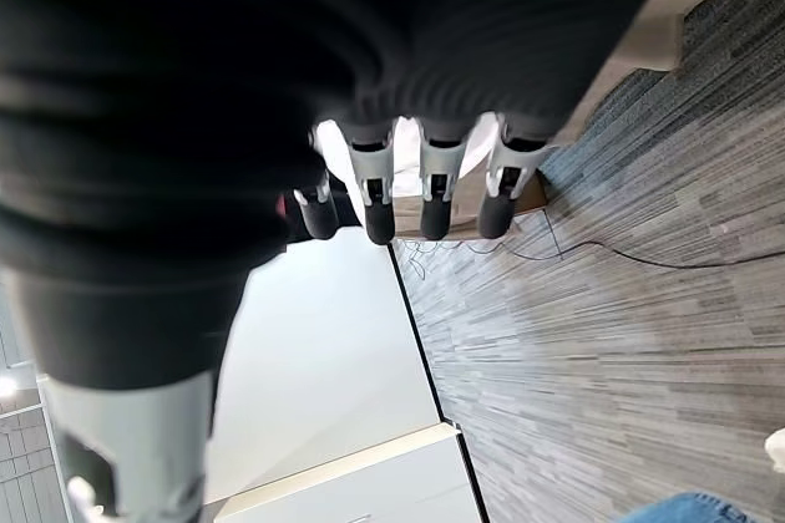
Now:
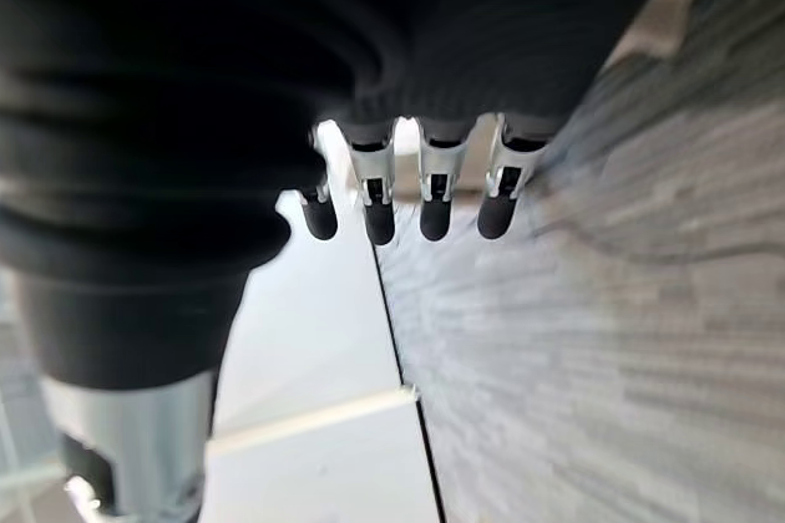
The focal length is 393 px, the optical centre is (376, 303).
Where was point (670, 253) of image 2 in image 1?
[704, 260]
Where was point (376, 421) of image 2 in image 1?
[418, 459]
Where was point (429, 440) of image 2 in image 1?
[476, 478]
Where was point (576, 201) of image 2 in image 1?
[598, 217]
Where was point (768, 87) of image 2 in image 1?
[777, 86]
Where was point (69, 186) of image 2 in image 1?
on the gripper
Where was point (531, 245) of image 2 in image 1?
[558, 266]
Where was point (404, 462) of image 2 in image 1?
[451, 503]
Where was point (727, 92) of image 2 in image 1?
[736, 96]
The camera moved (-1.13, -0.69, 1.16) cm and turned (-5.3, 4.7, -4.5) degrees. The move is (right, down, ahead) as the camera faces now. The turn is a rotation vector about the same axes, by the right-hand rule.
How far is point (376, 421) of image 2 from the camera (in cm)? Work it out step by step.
Same point in image 1: (418, 459)
Lens distortion: small
Corrected for the turn = (418, 459) rotated by (5.3, -4.7, 4.5) degrees = (374, 419)
Shift in x = 374 - 376 = -2 px, too small to triangulate
Estimated depth ≈ 231.8 cm
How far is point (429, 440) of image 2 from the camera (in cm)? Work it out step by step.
Same point in image 1: (476, 478)
Lens distortion: small
Corrected for the turn = (476, 478) rotated by (5.3, -4.7, 4.5) degrees = (428, 439)
Shift in x = 428 - 429 = -1 px, too small to triangulate
Estimated depth ≈ 248.2 cm
